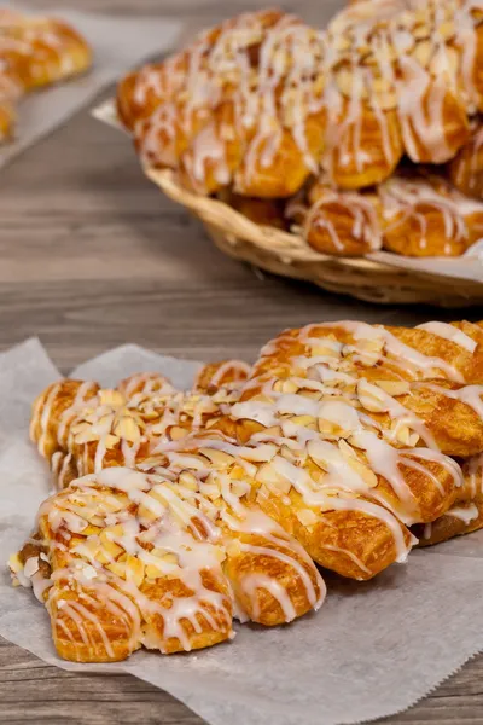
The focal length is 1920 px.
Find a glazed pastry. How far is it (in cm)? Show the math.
Location: (158, 567)
Opposite edges: (11, 560), (318, 574)
Apparent size = sqrt((318 - 11)^2 + (574 - 560)^2) = 307 px
Actual size: about 9.5 cm
Distance = focal length * actual size / apparent size = 1920 * 9.5 / 307 = 59.4 cm
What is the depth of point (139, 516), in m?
0.603
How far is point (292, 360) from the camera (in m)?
0.662
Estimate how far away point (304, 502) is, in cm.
60.5
